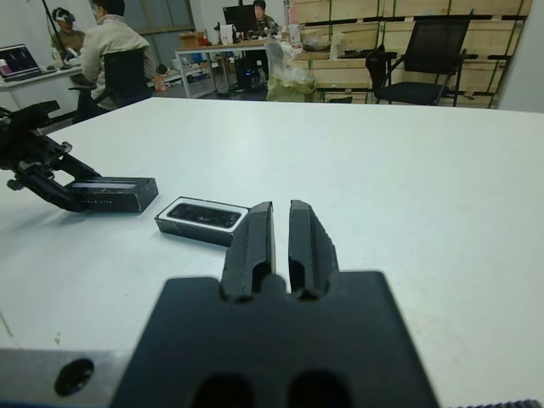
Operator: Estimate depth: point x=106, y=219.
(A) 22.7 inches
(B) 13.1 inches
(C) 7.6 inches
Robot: B
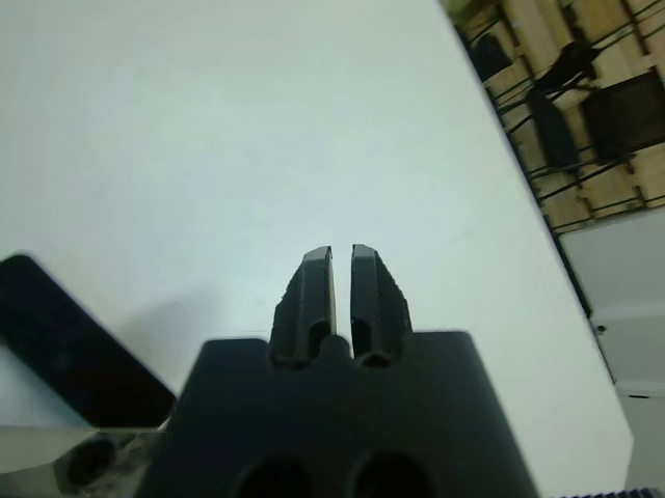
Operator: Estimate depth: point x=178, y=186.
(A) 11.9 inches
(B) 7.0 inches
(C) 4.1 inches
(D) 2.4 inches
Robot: B
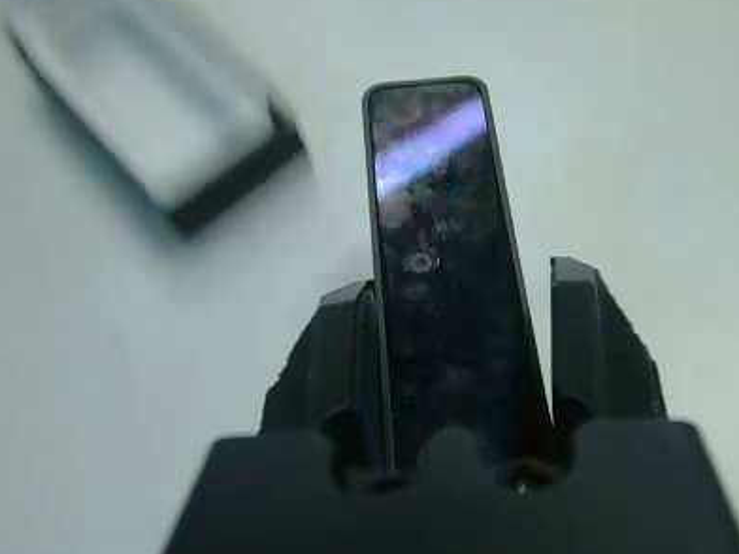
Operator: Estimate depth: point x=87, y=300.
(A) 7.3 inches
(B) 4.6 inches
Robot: A
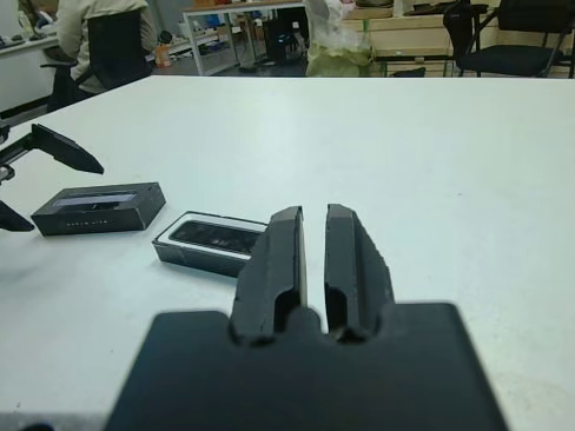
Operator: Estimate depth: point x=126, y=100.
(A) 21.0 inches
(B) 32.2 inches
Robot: B
